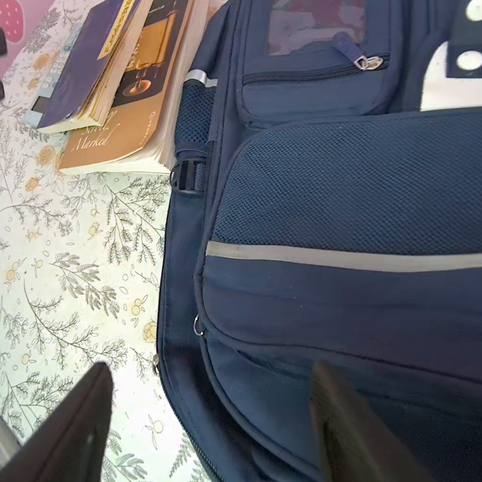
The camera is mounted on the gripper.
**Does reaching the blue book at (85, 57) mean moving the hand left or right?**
left

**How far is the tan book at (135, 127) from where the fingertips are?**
approx. 24.9 cm

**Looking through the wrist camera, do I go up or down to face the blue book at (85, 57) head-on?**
up

